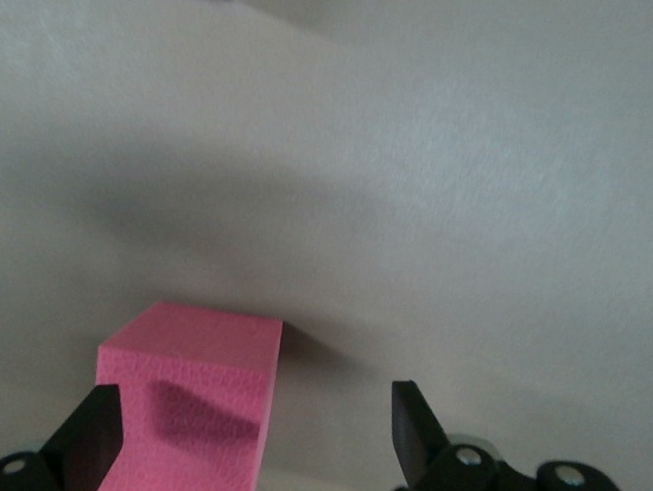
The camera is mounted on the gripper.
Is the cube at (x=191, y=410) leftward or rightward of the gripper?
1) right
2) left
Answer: 2) left
